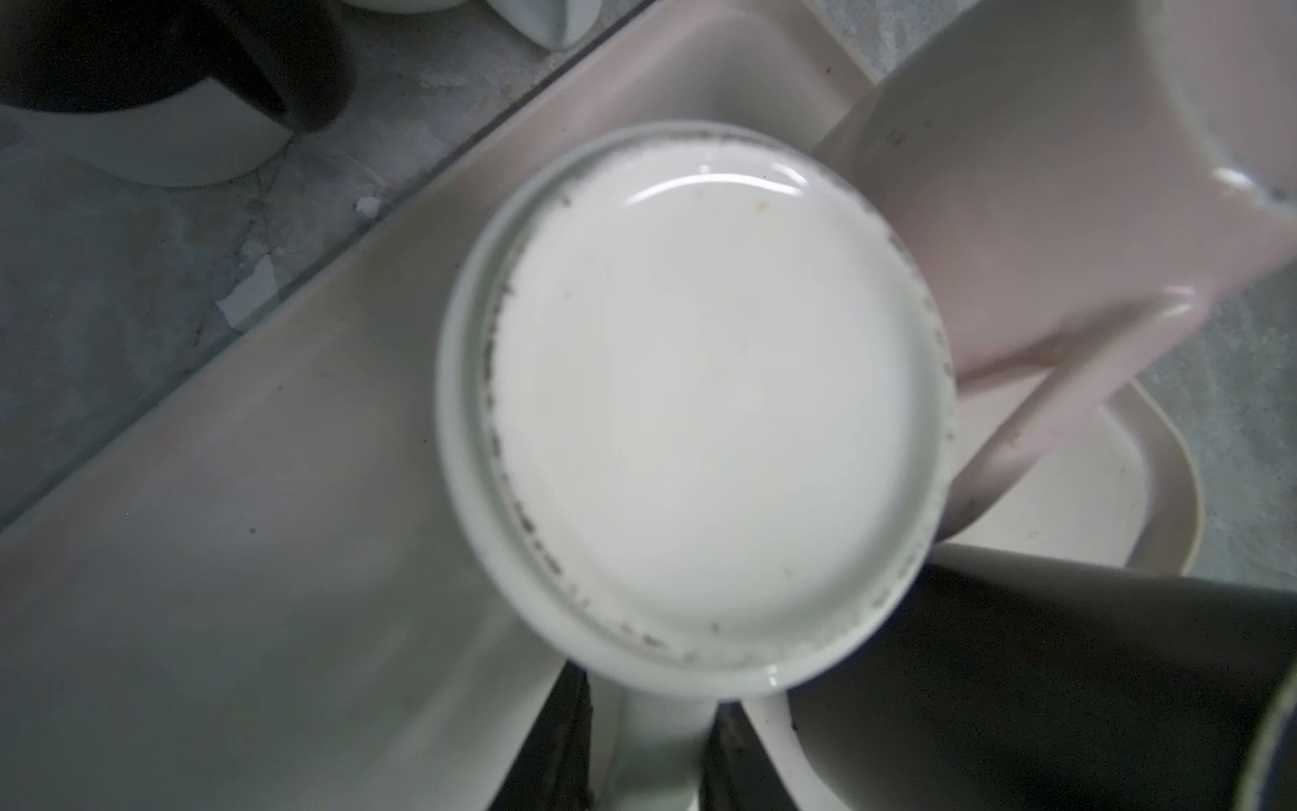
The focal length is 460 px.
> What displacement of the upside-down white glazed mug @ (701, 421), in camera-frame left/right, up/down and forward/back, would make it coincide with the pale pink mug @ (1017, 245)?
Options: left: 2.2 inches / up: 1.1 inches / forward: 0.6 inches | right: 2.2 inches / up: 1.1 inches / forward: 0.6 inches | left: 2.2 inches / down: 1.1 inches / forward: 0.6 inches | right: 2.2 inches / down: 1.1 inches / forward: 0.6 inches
right: 2.2 inches / up: 1.1 inches / forward: 0.6 inches
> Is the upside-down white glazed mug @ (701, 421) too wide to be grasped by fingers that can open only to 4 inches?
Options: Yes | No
No
